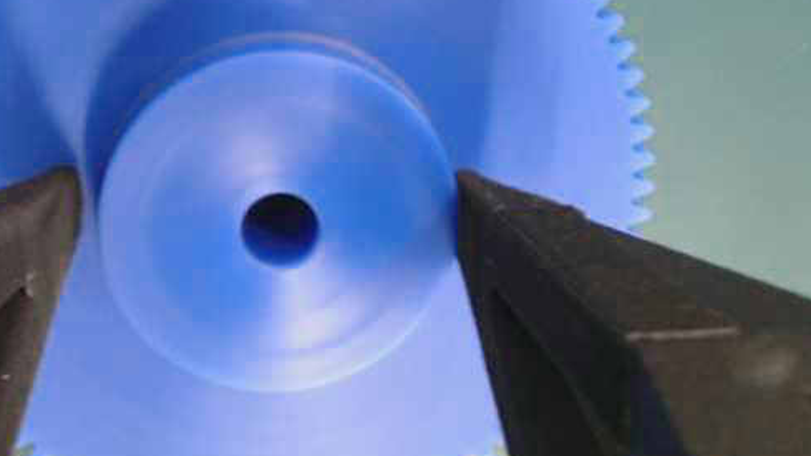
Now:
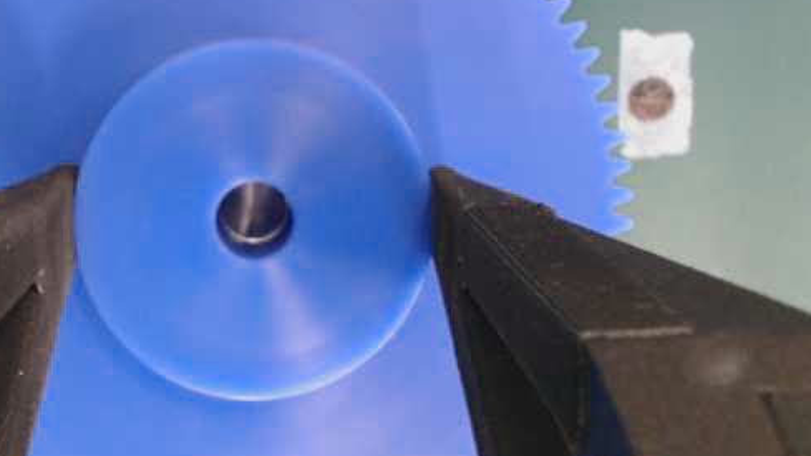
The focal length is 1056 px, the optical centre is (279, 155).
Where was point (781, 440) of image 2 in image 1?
on the gripper
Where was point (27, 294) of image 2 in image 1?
on the gripper
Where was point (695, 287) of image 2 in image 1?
on the gripper
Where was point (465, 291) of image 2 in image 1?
on the gripper
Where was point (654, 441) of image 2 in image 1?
on the gripper
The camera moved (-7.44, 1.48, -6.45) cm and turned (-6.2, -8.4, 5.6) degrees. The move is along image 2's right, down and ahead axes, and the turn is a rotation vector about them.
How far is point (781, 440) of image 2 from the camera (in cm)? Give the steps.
Match in image 1: it moves with the camera, so can't triangulate
Depth ~ 8.4 cm
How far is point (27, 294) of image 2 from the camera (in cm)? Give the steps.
Match in image 1: it moves with the camera, so can't triangulate
Depth ~ 14.8 cm
